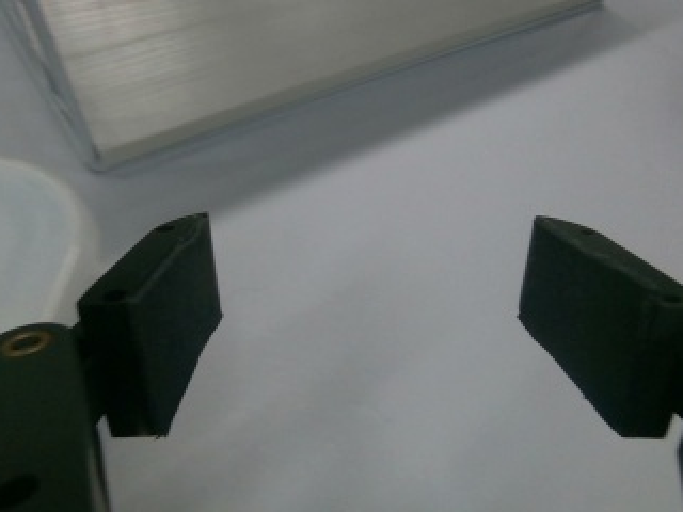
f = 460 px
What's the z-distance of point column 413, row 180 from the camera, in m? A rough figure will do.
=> Maybe 0.23 m.
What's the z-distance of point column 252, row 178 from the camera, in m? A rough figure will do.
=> Maybe 0.21 m.
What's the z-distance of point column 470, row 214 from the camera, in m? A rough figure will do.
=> Maybe 0.22 m.
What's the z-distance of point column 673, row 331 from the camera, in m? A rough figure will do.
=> Maybe 0.07 m.
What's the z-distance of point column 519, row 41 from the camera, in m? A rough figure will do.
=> Maybe 0.31 m.
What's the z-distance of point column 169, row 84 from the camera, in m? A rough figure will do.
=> Maybe 0.21 m.
